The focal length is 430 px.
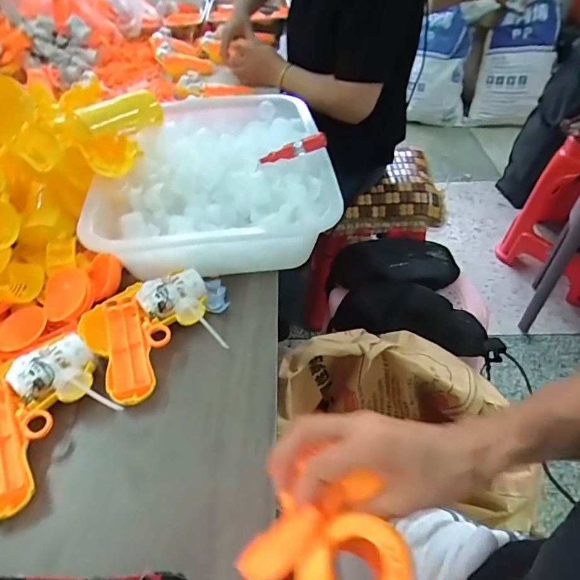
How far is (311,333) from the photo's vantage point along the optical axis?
1.336m

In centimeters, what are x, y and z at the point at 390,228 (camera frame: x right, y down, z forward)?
(25.2, -15.4, 108.9)

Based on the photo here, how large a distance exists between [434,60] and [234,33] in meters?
1.306

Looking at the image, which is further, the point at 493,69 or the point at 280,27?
the point at 493,69

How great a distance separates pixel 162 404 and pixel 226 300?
0.143 metres

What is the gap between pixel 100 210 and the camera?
0.527 meters

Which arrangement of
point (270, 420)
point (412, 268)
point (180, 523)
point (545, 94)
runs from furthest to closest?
point (545, 94), point (412, 268), point (270, 420), point (180, 523)

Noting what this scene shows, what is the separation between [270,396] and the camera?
419 millimetres

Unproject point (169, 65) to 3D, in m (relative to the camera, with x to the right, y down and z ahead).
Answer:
(-0.283, -0.528, 1.019)

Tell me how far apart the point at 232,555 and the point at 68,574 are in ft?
0.399

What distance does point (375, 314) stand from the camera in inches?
34.47

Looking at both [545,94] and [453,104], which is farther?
[453,104]

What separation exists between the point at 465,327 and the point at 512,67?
1830 mm

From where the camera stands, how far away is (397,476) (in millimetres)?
272

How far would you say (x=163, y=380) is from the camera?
42.7cm

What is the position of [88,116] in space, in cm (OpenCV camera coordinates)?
(-26.2, -22.5, 56.4)

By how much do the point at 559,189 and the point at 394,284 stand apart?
31.20 inches

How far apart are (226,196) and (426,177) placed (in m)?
0.723

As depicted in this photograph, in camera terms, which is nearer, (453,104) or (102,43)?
(102,43)

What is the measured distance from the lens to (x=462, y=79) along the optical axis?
6.699ft

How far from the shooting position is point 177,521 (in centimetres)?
33.4

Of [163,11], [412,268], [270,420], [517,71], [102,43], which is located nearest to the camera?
[270,420]

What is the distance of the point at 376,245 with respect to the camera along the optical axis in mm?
931
